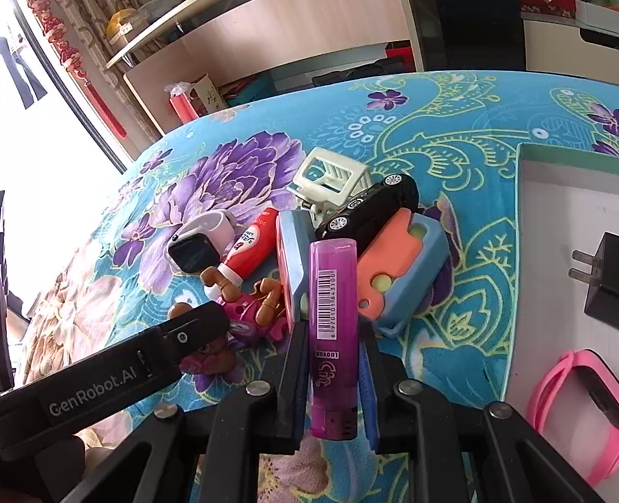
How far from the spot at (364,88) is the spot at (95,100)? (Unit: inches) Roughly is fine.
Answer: Straight line: 55 in.
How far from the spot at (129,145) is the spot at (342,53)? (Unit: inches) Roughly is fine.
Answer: Straight line: 47 in.
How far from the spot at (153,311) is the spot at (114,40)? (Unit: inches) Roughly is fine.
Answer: Straight line: 60 in.
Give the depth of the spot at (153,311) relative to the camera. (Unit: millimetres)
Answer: About 216 mm from the camera.
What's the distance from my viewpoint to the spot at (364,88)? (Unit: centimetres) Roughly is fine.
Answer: Estimated at 31 cm.
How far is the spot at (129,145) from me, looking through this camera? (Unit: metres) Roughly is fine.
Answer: Estimated at 1.27 m.
